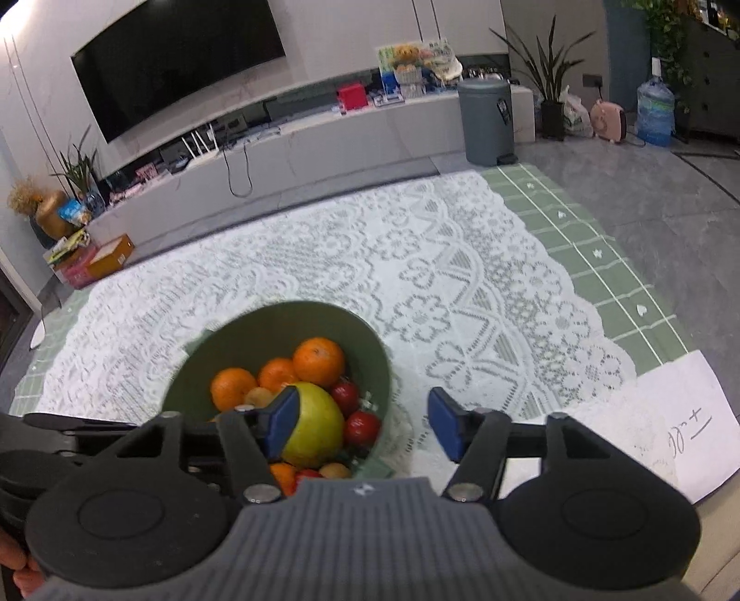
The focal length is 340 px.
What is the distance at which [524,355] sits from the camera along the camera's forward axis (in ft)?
0.993

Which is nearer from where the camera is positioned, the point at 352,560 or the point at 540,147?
the point at 352,560

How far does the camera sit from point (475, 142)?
4.711 feet

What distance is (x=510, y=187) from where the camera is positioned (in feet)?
1.695

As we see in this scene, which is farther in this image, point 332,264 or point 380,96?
point 380,96

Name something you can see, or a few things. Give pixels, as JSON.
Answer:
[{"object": "white paper sheet", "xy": [685, 416]}]

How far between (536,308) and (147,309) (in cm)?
59.3

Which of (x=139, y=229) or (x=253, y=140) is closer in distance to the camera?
(x=253, y=140)

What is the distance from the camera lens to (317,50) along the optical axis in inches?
56.50

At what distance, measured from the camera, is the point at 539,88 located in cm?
145.5

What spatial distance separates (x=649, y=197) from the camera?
1.089 metres

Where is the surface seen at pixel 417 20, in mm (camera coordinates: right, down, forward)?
(278, -1532, 1332)

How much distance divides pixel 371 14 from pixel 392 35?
0.168m

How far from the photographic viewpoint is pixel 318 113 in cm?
168.0

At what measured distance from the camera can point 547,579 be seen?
3.2 centimetres

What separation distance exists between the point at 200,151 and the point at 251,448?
2.110 meters

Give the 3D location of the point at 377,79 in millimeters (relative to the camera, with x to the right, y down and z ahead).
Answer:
(67, -1282, 1608)

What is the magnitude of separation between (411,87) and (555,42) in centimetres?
90.6
